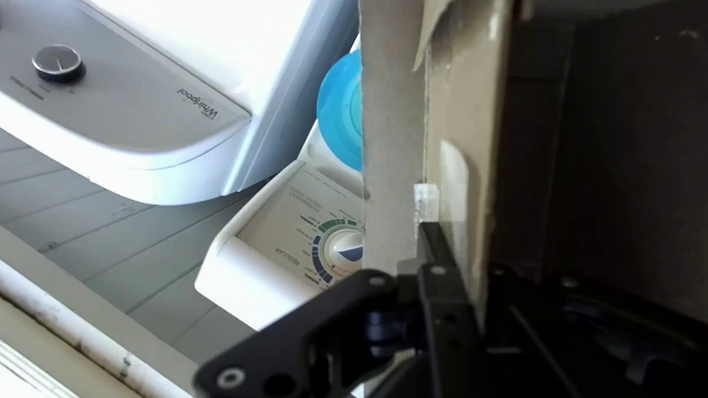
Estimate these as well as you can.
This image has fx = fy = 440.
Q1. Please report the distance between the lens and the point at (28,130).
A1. 53.2 centimetres.

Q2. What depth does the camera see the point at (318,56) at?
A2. 63.9 centimetres.

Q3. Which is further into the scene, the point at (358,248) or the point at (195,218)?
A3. The point at (195,218).

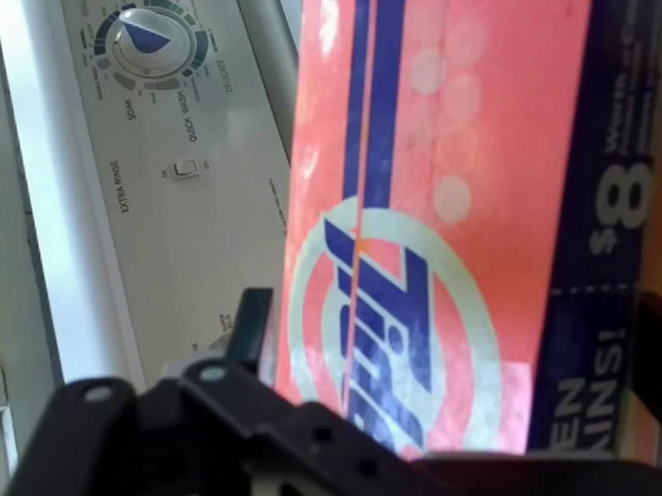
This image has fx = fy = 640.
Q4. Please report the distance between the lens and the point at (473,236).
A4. 15.0 centimetres.

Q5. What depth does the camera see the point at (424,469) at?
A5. 8.5 centimetres.

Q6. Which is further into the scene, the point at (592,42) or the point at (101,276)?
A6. The point at (101,276).

